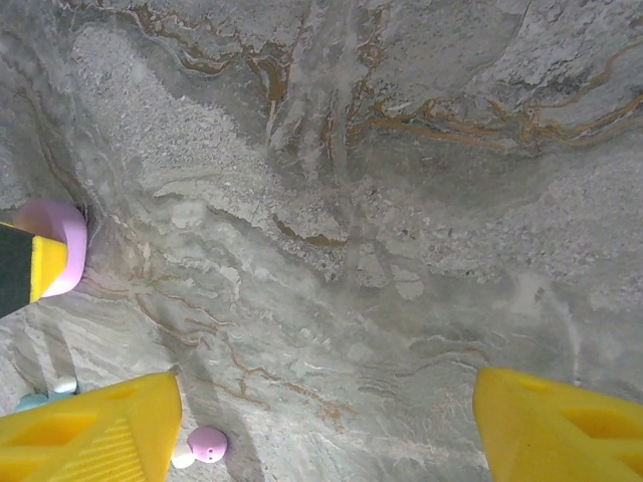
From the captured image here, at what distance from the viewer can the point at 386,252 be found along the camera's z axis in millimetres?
172

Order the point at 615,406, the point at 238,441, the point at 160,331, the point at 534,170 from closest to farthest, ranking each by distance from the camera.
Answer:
the point at 615,406 < the point at 534,170 < the point at 238,441 < the point at 160,331

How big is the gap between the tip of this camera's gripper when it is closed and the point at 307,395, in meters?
0.102

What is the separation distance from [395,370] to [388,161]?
91 mm

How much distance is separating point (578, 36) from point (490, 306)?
10.6cm

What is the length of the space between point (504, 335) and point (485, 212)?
49 mm

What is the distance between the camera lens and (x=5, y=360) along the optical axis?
285 millimetres

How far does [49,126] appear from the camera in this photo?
0.264 m

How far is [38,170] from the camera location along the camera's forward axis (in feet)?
0.882

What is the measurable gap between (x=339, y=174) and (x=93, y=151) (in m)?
0.168

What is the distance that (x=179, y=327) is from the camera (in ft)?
0.718

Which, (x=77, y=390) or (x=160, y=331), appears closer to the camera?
(x=160, y=331)

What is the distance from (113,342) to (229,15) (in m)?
0.202

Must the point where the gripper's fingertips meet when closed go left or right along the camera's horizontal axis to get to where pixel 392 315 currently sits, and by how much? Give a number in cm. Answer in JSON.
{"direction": "right", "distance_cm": 2.9}

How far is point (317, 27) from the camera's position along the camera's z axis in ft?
0.606

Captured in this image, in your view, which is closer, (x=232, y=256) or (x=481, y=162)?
(x=481, y=162)

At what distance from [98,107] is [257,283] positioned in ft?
0.518

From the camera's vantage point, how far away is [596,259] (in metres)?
0.141

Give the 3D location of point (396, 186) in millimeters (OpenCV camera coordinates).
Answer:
(32, -24, 170)

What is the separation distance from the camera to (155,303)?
0.226 m

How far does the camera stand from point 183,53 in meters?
0.217

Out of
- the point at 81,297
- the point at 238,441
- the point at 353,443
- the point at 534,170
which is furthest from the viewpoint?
the point at 81,297

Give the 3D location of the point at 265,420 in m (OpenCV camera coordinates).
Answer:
(-0.029, 0.090, 0.197)

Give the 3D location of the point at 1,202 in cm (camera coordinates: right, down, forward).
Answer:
(-23.7, -2.9, 28.6)

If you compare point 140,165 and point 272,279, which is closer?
point 272,279

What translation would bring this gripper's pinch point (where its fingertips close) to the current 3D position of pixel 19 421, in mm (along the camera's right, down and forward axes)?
(-54, -4, -25)

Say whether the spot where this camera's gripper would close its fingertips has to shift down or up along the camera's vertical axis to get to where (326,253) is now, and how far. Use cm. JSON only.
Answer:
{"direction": "up", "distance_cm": 3.0}
